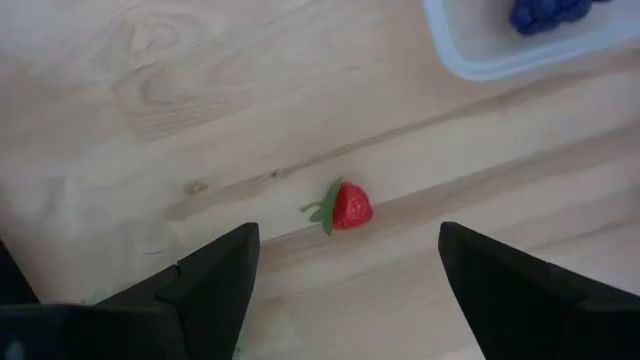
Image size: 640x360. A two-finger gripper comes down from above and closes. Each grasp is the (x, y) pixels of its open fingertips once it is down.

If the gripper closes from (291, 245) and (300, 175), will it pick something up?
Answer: No

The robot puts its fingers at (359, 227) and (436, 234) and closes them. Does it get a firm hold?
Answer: No

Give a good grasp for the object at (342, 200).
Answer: [[314, 210], [382, 191]]

